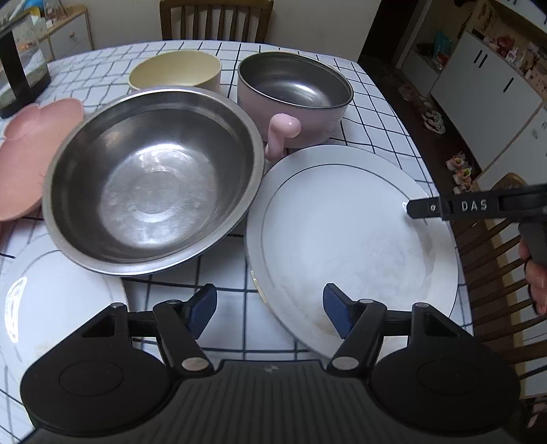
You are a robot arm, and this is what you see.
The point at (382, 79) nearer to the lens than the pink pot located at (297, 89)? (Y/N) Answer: N
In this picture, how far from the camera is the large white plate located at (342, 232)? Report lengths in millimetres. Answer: ~235 millimetres
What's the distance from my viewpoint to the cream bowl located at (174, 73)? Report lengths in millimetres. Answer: ~280 millimetres
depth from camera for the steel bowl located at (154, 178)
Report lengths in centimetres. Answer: ~22.9 centimetres
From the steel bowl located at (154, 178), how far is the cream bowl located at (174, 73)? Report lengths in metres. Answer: ~0.167 metres
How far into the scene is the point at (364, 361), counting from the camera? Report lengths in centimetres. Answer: ~6.0 centimetres
